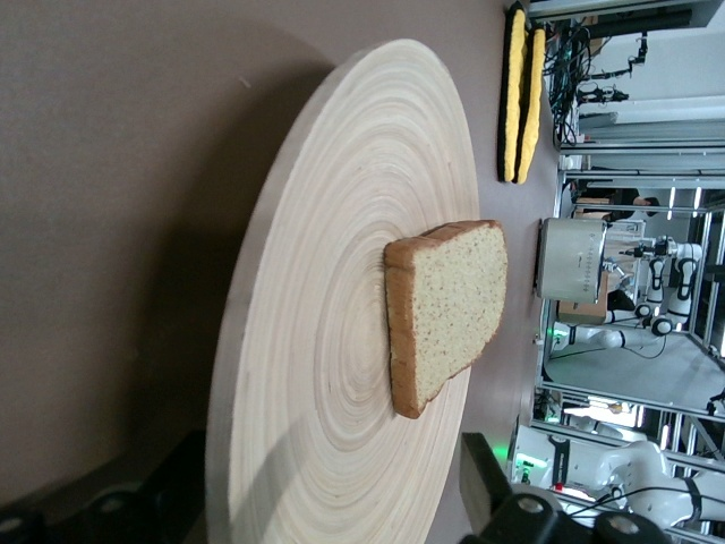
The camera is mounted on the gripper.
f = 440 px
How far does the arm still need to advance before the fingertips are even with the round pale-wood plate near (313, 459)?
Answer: 0.019m
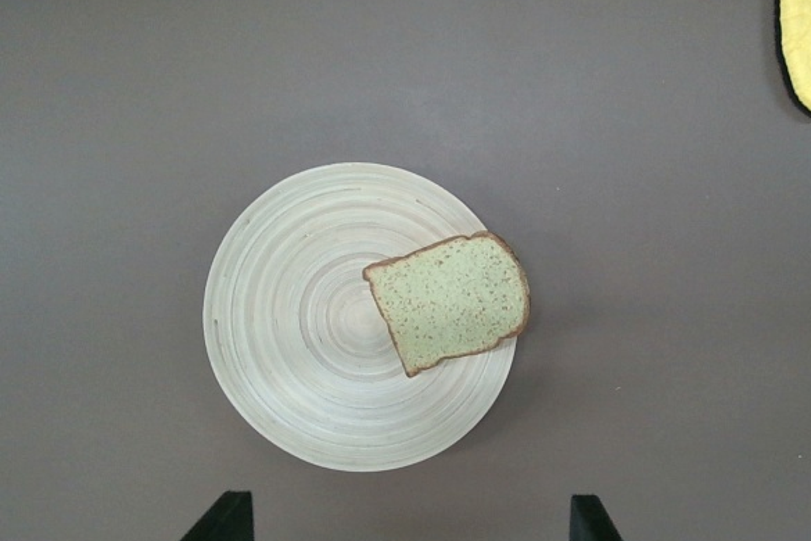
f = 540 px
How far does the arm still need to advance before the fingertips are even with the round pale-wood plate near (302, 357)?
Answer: 0.370m
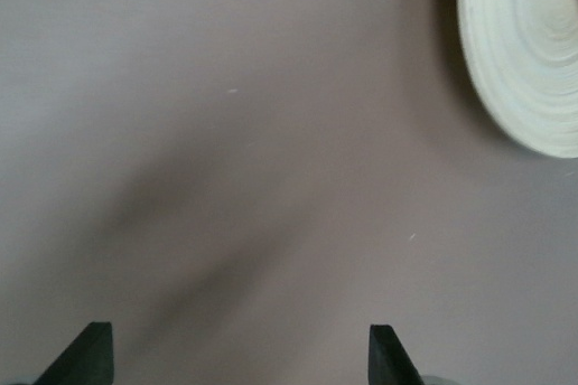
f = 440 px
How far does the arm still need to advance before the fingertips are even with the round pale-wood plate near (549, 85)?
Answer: 0.249m
